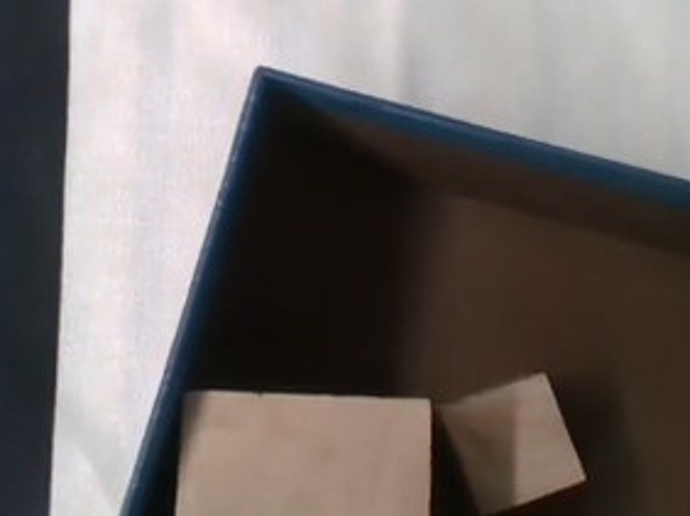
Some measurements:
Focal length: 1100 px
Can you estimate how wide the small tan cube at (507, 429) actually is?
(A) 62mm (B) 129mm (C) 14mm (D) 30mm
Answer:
D
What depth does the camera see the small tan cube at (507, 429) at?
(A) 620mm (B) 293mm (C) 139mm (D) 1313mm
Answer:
B
